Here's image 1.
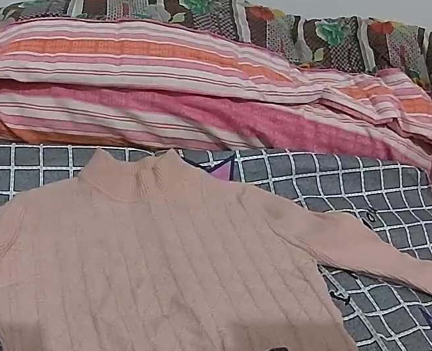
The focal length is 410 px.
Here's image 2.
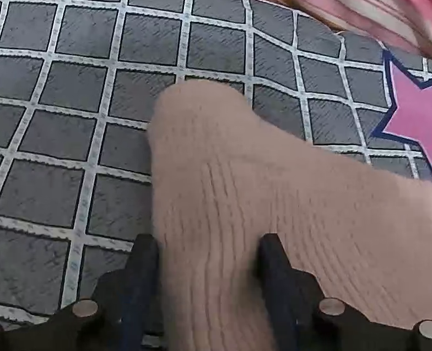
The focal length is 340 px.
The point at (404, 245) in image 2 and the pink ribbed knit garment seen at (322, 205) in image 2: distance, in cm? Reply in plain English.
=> The real-world distance between the point at (404, 245) in image 2 and the pink ribbed knit garment seen at (322, 205) in image 2 is approximately 4.5 cm.
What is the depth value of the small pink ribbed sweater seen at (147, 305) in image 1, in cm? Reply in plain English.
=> The camera is separated from the small pink ribbed sweater seen at (147, 305) in image 1 by 36.7 cm.
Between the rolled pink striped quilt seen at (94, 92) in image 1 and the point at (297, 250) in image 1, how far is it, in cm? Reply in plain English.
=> The estimated distance from the rolled pink striped quilt seen at (94, 92) in image 1 to the point at (297, 250) in image 1 is 35.8 cm.
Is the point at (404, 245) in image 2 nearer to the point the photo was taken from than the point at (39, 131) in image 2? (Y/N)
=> Y.
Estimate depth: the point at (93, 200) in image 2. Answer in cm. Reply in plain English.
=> The point at (93, 200) in image 2 is at a depth of 14.1 cm.
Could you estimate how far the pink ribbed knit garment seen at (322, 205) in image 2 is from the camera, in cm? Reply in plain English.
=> Seen from the camera, the pink ribbed knit garment seen at (322, 205) in image 2 lies at a depth of 13.1 cm.
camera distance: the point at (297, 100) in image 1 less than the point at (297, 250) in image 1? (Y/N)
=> N.
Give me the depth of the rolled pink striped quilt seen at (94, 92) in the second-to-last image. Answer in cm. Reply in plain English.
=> Measured from the camera, the rolled pink striped quilt seen at (94, 92) in the second-to-last image is 57.6 cm away.
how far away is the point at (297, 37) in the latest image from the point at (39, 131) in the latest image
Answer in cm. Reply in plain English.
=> The actual distance between the point at (39, 131) in the latest image and the point at (297, 37) in the latest image is close to 18.9 cm.
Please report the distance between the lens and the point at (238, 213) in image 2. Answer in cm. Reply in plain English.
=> The camera is separated from the point at (238, 213) in image 2 by 11.1 cm.
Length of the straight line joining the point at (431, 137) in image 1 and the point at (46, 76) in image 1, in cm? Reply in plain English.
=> The point at (431, 137) in image 1 and the point at (46, 76) in image 1 sit about 68.0 cm from each other.
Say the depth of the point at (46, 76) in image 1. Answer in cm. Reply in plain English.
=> Looking through the camera, the point at (46, 76) in image 1 is about 54.5 cm away.
